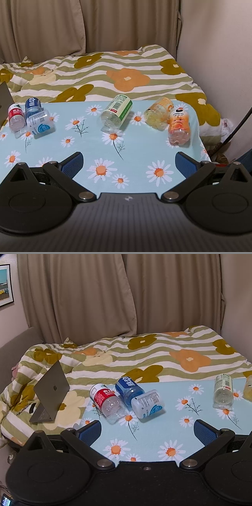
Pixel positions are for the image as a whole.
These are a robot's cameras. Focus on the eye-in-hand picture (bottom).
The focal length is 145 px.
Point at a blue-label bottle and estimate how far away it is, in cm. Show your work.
Location: (130, 390)
Edges: (121, 397), (135, 382)
Apparent size = √((135 − 121)² + (397 − 382)²) = 21 px
Real size ≈ 5.8 cm
Distance from the camera = focal length × real size ÷ apparent size = 145 × 5.8 ÷ 21 = 40.0 cm
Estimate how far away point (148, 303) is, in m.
1.238
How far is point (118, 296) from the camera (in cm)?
110.5
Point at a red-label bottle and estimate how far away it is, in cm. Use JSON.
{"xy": [106, 402], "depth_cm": 36.2}
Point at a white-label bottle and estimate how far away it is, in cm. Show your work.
Location: (148, 406)
Edges: (133, 411), (162, 399)
Apparent size = √((162 − 133)² + (411 − 399)²) = 31 px
Real size ≈ 7.9 cm
Distance from the camera = focal length × real size ÷ apparent size = 145 × 7.9 ÷ 31 = 37.0 cm
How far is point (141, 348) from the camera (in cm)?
109.3
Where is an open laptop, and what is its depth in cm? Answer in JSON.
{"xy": [51, 392], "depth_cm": 62.0}
